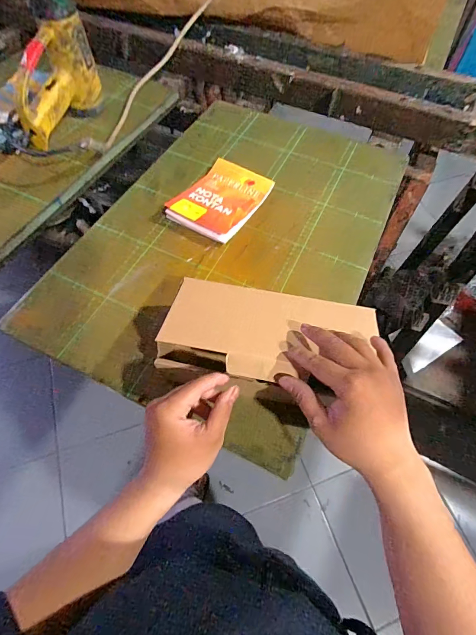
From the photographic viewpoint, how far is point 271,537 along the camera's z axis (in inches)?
46.33

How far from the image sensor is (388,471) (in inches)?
10.14

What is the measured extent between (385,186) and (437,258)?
720 millimetres

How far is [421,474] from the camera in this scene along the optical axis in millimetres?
260

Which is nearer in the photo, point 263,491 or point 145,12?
point 145,12

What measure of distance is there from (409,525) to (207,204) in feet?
1.55

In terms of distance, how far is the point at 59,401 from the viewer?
135.8 centimetres

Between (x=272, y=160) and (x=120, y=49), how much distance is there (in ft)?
1.77

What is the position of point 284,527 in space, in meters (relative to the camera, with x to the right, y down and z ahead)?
(0.160, 0.728, 1.187)

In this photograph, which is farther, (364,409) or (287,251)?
(287,251)

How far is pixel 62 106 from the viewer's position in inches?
24.39

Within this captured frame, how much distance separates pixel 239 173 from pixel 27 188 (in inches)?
14.85

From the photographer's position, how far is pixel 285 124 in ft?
2.29

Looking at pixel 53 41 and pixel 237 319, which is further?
pixel 53 41

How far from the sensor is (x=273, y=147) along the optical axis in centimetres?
65.8

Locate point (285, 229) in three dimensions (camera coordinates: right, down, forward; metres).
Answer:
(0.074, -0.138, 0.538)

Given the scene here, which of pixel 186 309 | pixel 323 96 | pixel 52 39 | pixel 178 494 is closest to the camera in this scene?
pixel 178 494

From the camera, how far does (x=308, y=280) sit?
49.3cm

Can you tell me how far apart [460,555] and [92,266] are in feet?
1.64

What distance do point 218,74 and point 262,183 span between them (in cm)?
40.7

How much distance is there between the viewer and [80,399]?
1360 mm

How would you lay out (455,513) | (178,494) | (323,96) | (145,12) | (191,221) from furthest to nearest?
(455,513) > (145,12) > (323,96) > (191,221) > (178,494)

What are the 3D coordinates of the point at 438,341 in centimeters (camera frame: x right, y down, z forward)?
(73.4, 8.8, 125.7)
